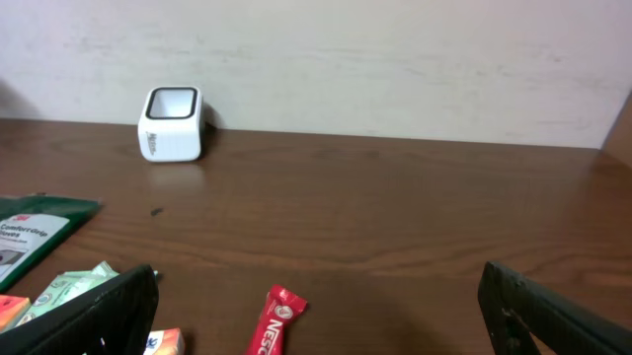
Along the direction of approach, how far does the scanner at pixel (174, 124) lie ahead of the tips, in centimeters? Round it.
39 cm.
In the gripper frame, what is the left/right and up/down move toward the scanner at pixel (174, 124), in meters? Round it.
Left by 0.21 m and down by 0.06 m.
